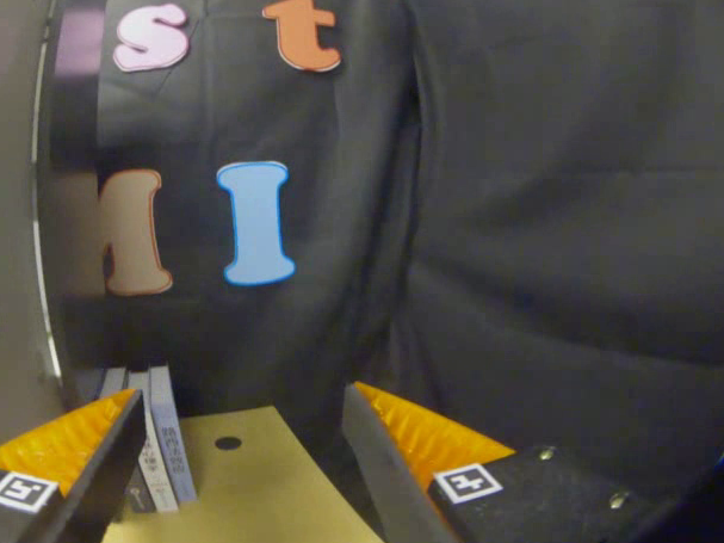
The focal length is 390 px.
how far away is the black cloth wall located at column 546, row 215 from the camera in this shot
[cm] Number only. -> 73.2
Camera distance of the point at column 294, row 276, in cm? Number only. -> 95.0
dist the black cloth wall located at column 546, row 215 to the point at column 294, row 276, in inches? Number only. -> 24.5
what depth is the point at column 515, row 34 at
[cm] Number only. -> 67.8
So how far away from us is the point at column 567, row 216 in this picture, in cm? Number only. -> 69.2
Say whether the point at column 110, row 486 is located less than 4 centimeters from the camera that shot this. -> no
